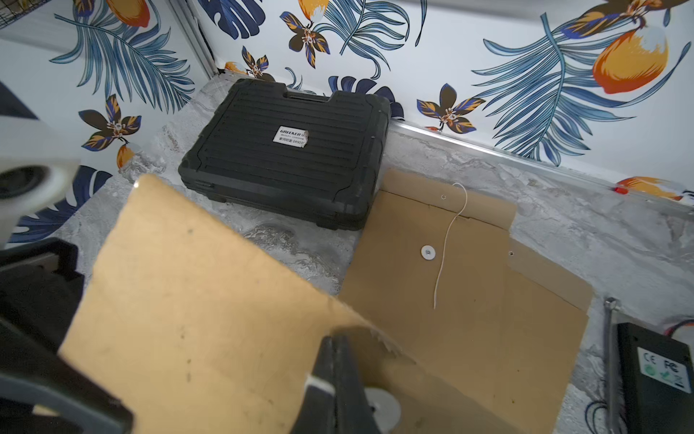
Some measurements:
### If you measured the black tool case located at column 293, row 150 with a tape, what would you get along its longest side?
A: 36.4 centimeters
B: 21.4 centimeters
A

### Estimate how far from the lens the black tool case located at column 293, row 150 is.
A: 27.3 centimeters
B: 16.4 centimeters
C: 45.5 centimeters
D: 9.8 centimeters
C

### Is the black tool case located at column 293, row 150's width under 20 centimeters?
A: No
B: Yes
A

